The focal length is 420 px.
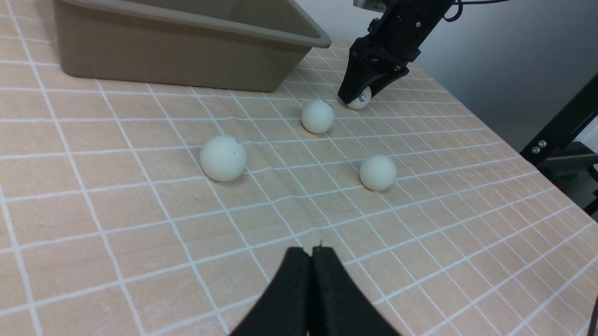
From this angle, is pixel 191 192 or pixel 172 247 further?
pixel 191 192

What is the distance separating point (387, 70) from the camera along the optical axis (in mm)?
532

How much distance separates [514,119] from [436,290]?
1058 mm

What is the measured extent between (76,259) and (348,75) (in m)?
0.40

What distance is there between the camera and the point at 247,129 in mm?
438

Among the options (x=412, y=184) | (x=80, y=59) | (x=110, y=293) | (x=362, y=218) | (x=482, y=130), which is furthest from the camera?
(x=482, y=130)

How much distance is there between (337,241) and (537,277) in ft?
0.88

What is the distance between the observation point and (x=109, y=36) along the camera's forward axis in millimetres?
351

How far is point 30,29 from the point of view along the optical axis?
15.62 inches

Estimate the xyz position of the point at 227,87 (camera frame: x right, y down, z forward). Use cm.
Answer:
(-8.3, -9.6, 47.6)

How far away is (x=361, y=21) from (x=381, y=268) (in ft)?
1.84

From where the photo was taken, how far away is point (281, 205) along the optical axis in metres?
0.37

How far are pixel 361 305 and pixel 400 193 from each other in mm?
410

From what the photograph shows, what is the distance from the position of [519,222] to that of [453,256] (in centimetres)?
19.0

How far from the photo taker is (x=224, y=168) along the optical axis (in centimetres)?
34.1

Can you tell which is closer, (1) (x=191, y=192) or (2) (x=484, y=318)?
(1) (x=191, y=192)

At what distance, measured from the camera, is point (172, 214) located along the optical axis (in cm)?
31.0

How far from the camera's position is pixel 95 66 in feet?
1.22

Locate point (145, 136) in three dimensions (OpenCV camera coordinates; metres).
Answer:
(-0.132, -0.031, 0.359)

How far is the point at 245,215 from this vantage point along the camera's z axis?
1.124 ft

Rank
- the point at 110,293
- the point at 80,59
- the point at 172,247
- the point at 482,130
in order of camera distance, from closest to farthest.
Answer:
the point at 110,293, the point at 172,247, the point at 80,59, the point at 482,130

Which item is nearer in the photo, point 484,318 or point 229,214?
point 229,214

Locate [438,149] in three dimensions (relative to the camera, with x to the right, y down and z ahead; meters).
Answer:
(0.205, -0.036, 0.632)
